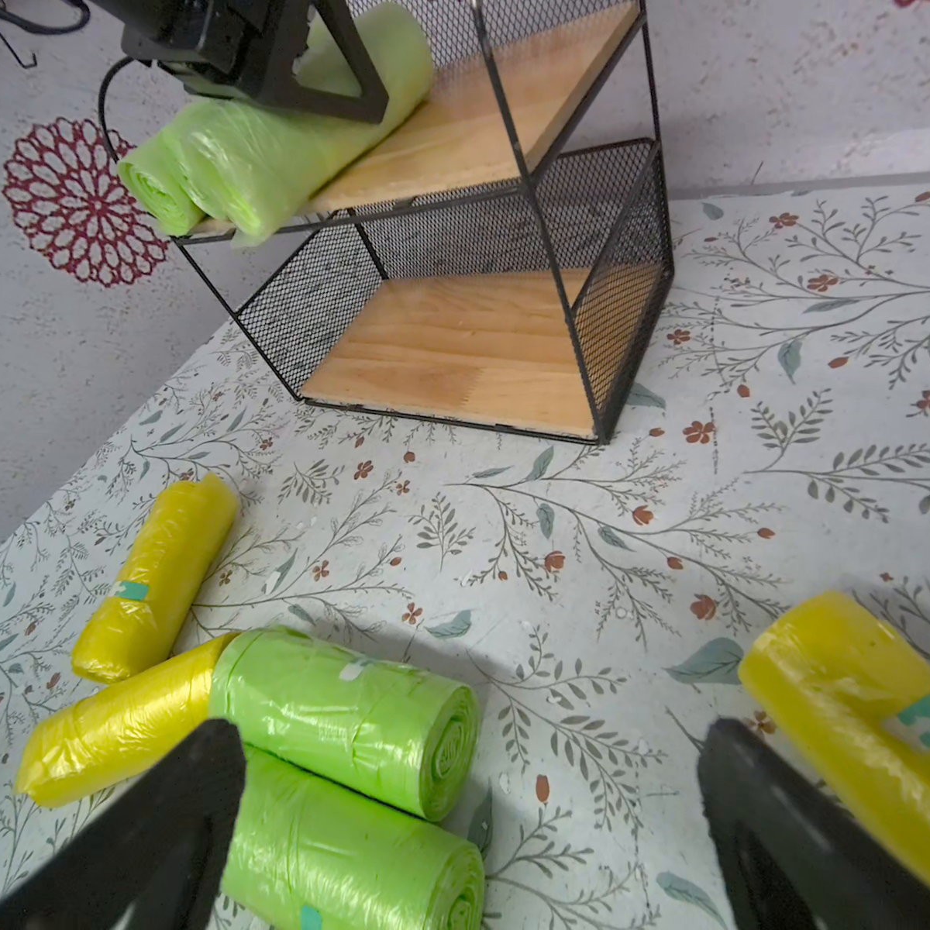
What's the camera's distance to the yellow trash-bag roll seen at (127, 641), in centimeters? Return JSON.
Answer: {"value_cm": 32.5}
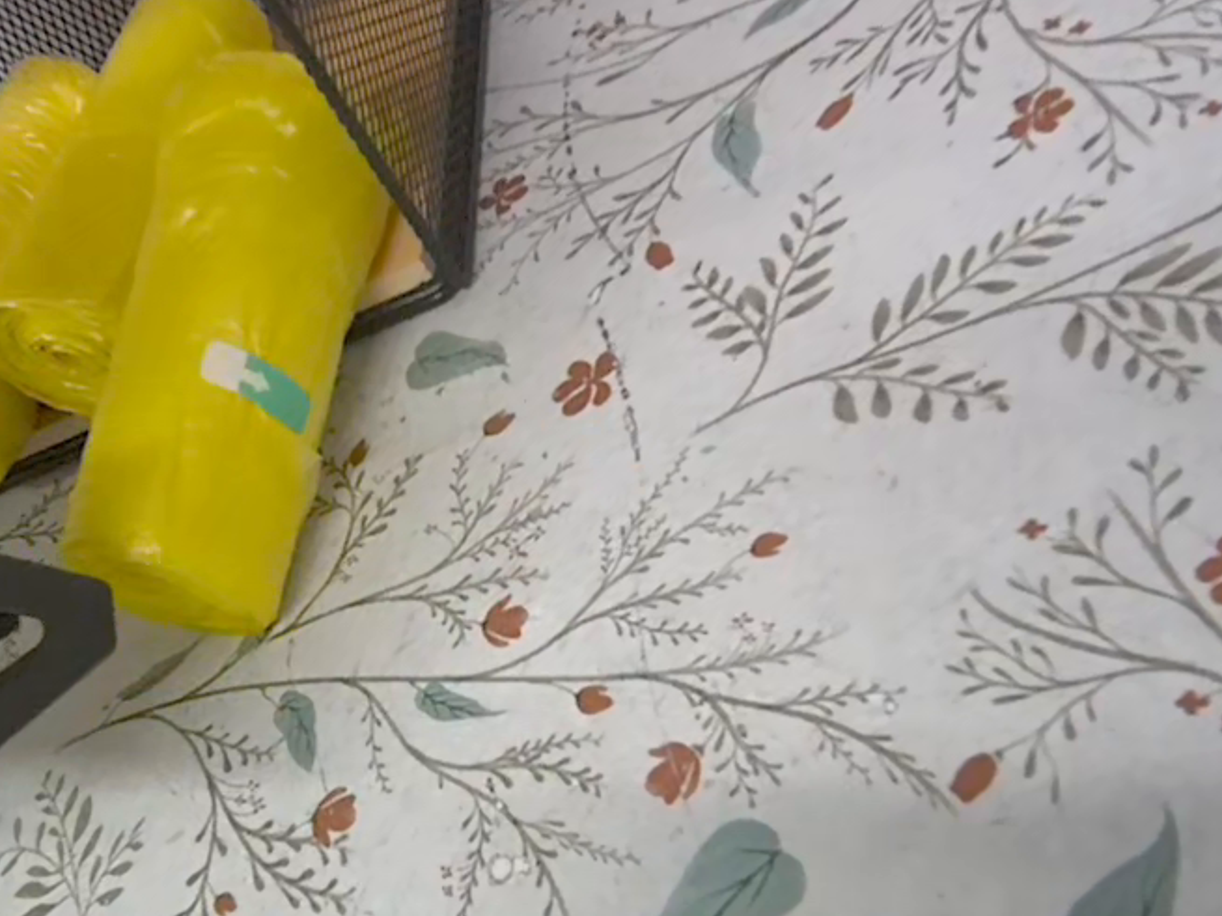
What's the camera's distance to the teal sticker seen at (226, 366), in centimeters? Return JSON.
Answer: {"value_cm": 29.5}
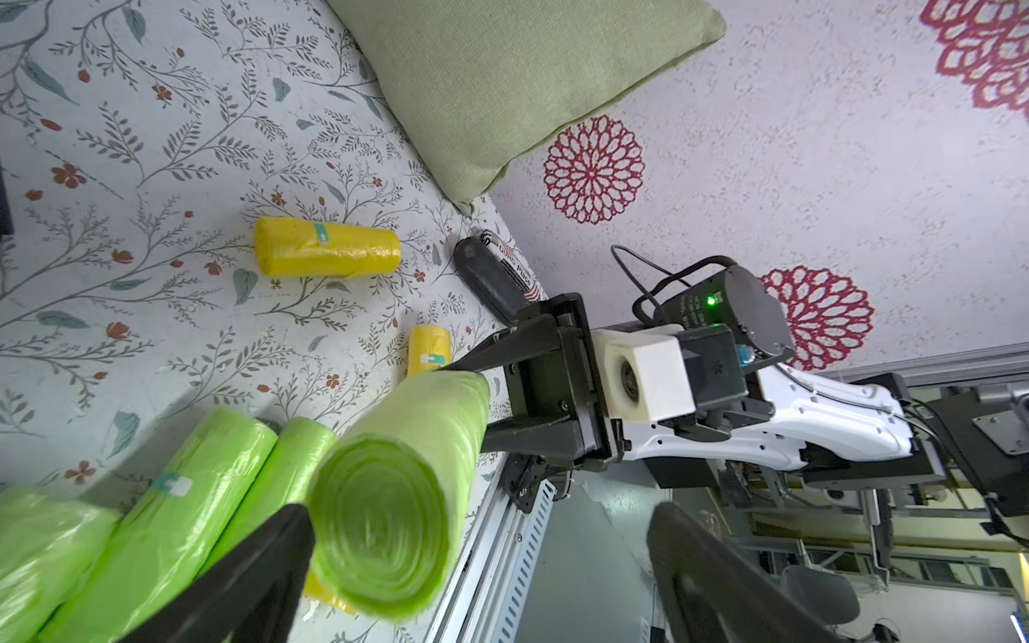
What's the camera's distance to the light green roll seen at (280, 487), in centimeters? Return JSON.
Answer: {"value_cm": 25.8}
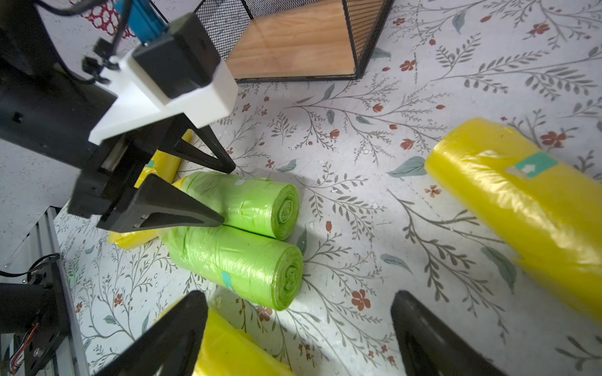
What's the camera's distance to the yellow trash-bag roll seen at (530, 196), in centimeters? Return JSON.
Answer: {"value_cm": 11.4}
